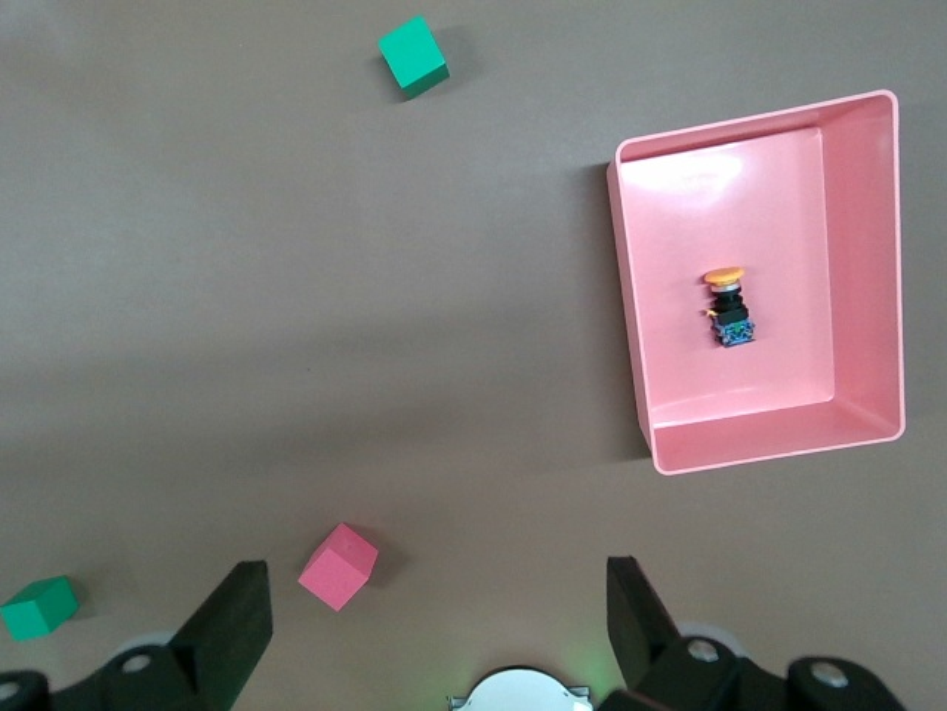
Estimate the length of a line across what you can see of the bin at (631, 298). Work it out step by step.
Real size ≈ 32.8 cm
Edges: (748, 117), (792, 454)
Size in the image = sqrt((792 - 748)^2 + (454 - 117)^2) = 340 px
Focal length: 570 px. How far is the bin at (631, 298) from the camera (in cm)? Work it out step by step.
Depth = focal length * real size / size in the image = 570 * 32.8 / 340 = 55.0 cm
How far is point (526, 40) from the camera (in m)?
0.573
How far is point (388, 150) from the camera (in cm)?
60.3
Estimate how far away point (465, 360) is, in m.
0.649
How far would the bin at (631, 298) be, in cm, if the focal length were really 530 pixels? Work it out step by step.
Depth = focal length * real size / size in the image = 530 * 32.8 / 340 = 51.1 cm
